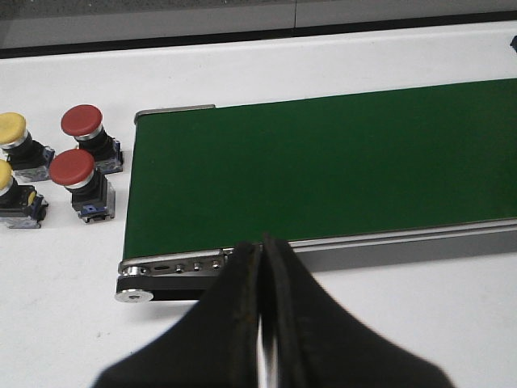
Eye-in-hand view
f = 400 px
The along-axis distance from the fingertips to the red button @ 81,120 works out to 27.7 cm.
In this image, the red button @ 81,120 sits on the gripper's left.
